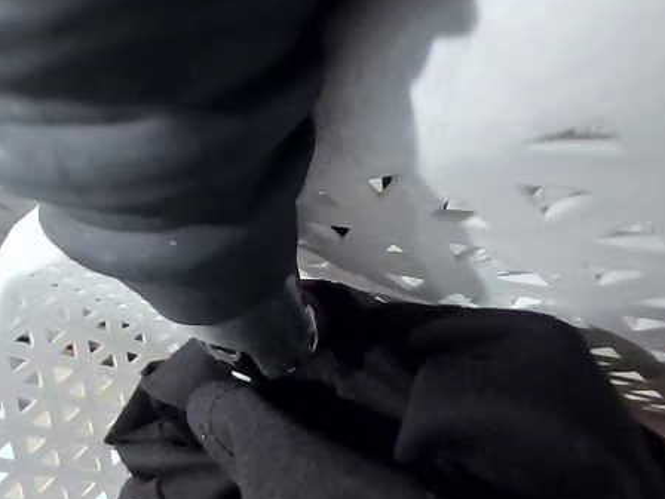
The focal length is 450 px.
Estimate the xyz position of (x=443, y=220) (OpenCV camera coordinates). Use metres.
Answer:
(0.019, -0.005, 0.078)

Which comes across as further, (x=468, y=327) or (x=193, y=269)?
(x=468, y=327)

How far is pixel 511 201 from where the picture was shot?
0.224 ft

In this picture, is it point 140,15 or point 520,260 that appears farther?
point 520,260

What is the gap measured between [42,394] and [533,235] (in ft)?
0.678

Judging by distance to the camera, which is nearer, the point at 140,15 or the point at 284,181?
the point at 140,15

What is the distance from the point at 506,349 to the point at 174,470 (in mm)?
124

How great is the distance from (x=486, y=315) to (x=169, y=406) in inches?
4.68

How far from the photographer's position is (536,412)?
0.242 feet

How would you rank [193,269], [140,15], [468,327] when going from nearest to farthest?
[140,15] < [193,269] < [468,327]

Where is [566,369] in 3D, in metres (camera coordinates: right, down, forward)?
(0.043, 0.022, 0.081)

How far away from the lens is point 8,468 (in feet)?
0.606

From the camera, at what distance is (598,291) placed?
8.3 cm

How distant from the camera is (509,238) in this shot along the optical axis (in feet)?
0.252

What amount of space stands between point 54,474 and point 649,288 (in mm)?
232

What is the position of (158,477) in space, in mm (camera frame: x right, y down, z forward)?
(-61, 80, 158)

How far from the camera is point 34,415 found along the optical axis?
0.190m

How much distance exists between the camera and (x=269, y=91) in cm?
5.1

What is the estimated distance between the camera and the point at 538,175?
62 mm

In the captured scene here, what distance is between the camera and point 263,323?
0.082 meters

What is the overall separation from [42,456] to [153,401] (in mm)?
70

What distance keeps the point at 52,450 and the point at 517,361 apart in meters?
0.204

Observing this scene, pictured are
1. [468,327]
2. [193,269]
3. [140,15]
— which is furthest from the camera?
[468,327]
